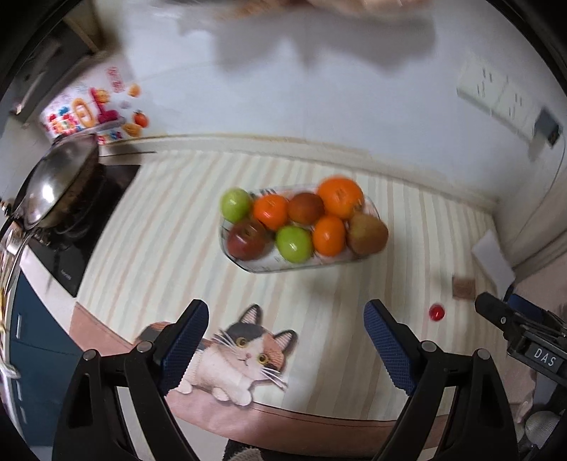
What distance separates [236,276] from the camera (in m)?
0.347

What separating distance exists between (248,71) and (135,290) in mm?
455

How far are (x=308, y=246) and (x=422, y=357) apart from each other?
25.4 cm

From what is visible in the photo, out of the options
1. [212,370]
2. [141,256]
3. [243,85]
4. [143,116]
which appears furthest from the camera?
[143,116]

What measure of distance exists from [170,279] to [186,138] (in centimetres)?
35.3

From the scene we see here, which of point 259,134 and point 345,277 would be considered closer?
point 345,277

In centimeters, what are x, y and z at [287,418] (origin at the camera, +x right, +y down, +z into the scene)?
(0.4, 26.1, 24.0)

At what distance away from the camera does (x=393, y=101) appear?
28.9 centimetres

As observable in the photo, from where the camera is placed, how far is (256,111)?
0.383m

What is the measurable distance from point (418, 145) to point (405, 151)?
0.110 feet

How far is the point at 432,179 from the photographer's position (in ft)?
1.307

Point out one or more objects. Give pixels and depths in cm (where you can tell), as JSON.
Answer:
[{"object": "red apple", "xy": [246, 239], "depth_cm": 30.5}, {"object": "lidded wok", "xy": [53, 184]}, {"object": "glass bowl", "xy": [236, 260]}, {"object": "black cooktop", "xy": [89, 227]}]

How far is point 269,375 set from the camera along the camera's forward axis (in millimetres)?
274

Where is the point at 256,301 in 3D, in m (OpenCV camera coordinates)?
(-0.044, 0.094, 0.328)

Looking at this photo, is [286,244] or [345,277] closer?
[286,244]

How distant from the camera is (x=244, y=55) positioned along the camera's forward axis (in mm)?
269

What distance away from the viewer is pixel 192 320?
0.093m

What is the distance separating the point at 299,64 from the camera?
0.275 m
